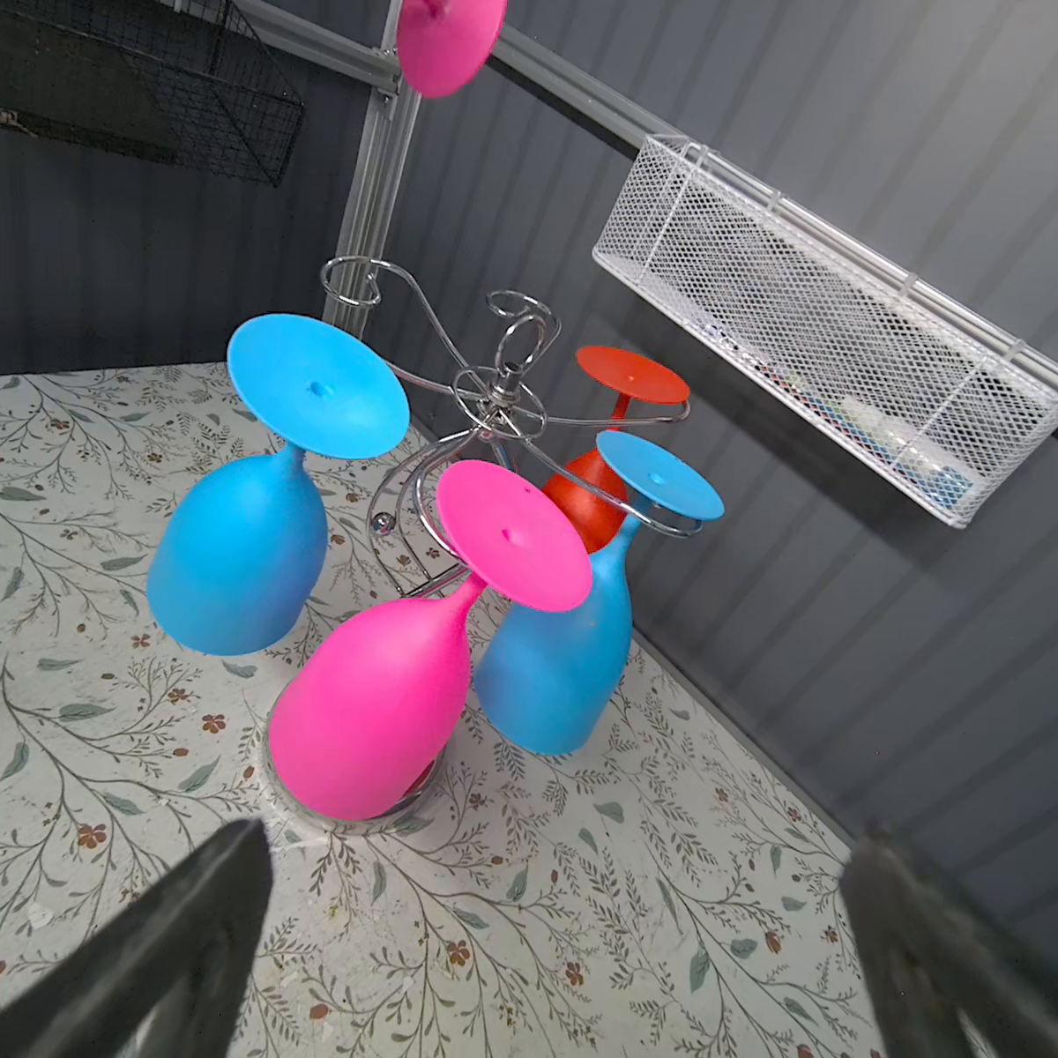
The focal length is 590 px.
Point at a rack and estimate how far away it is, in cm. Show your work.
Position in the image: (935, 409)
Opposite edges: (619, 193), (1021, 460)
Span in pixels = sqrt((1021 - 619)^2 + (460 - 193)^2) = 483 px
Real span: about 38.0 cm
Distance = focal length * real span / span in pixels = 590 * 38.0 / 483 = 46.4 cm
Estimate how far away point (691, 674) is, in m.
0.768
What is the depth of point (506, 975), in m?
0.422
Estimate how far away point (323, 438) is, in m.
0.243
